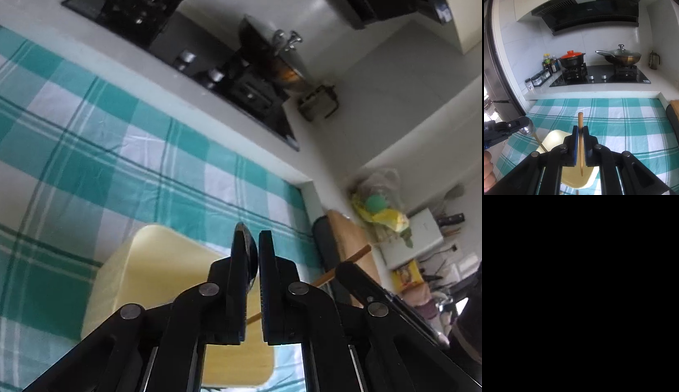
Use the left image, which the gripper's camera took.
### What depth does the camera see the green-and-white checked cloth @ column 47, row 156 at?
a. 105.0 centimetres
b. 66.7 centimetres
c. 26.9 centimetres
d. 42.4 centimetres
c

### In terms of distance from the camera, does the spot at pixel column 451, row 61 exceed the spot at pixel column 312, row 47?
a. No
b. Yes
a

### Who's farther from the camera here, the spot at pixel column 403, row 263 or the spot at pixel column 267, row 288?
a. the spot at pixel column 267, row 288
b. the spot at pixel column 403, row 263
b

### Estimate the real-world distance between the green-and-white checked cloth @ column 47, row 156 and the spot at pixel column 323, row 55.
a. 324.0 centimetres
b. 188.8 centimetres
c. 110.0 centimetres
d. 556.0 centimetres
c

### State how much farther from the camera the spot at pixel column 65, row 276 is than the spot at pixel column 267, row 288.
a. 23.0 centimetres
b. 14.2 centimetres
b

